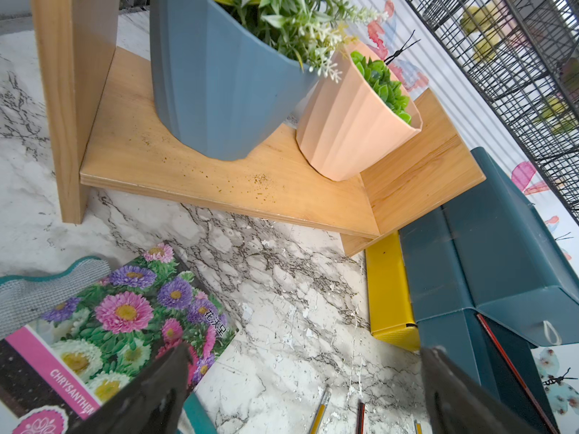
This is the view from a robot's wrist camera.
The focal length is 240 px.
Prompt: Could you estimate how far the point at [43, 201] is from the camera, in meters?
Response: Close to 0.220 m.

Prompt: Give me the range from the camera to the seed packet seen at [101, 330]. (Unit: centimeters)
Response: Approximately 18.3 cm.

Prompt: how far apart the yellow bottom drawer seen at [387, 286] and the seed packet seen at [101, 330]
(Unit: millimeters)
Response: It comes to 333 mm.

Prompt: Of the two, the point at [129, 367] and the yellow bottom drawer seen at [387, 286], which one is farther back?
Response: The farther one is the yellow bottom drawer seen at [387, 286].

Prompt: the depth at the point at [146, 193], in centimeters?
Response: It's roughly 20.3 cm from the lens.

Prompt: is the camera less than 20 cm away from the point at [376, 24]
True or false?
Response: False.

